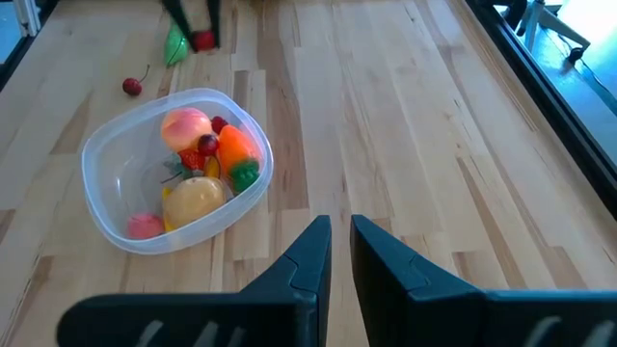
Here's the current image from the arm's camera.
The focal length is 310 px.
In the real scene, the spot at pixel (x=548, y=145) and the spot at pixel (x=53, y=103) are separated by 0.644 meters, point to point.
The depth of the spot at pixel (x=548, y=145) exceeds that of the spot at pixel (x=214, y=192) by 0.086 meters.
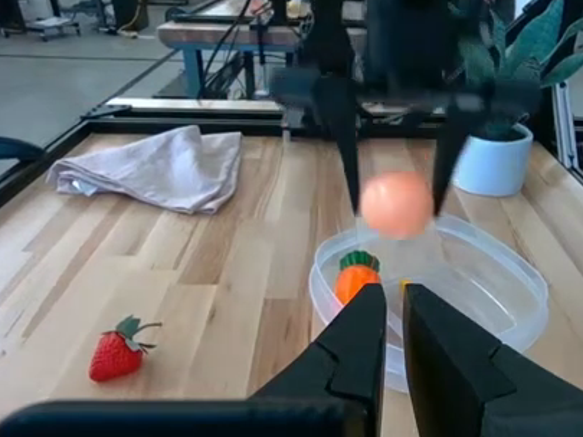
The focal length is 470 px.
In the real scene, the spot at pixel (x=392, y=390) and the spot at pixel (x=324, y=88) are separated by 0.211 meters, point to point.
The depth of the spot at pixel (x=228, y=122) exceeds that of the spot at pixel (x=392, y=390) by 0.458 meters.
